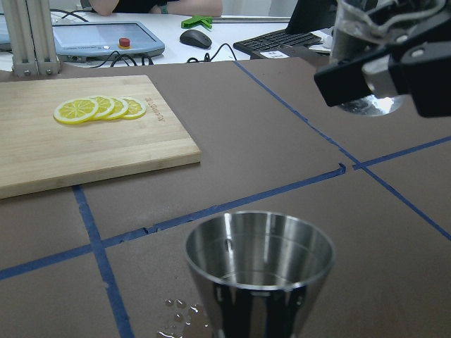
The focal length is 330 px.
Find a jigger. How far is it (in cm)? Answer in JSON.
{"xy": [261, 264], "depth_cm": 16.2}
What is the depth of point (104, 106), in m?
0.46
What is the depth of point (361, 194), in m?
0.45
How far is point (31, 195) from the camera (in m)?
0.35
